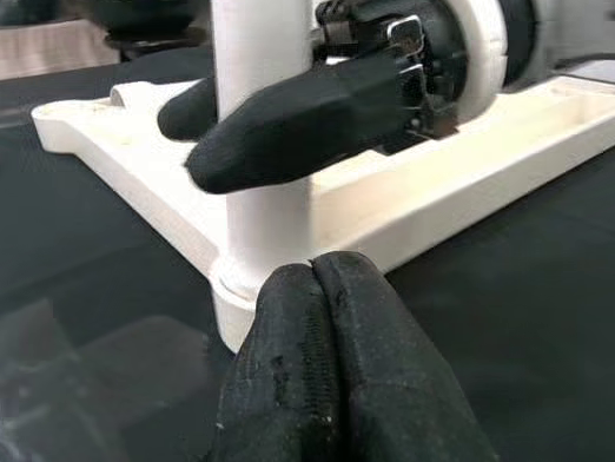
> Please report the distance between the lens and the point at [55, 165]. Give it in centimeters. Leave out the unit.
39.4
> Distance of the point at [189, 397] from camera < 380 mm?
Yes.
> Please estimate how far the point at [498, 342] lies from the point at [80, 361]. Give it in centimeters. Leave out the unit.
19.1
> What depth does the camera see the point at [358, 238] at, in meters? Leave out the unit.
0.217
